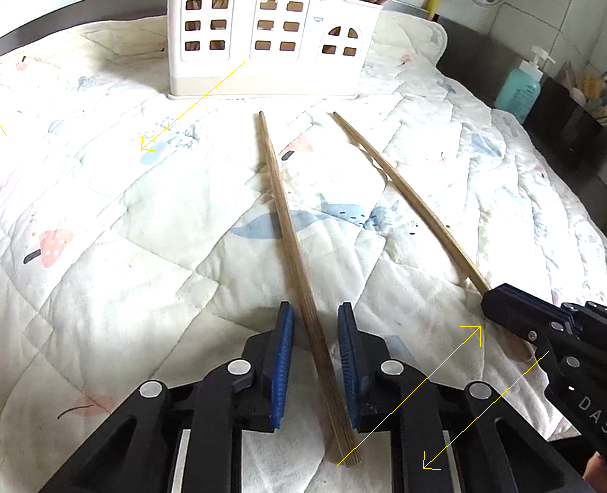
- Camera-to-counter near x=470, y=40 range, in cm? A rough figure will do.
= 42
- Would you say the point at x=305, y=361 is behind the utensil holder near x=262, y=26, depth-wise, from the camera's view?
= no
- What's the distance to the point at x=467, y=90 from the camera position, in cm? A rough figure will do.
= 40
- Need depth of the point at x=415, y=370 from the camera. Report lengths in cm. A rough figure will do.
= 7
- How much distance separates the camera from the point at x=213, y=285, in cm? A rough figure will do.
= 13
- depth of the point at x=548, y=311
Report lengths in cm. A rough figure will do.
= 11
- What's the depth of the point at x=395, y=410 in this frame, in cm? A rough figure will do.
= 6
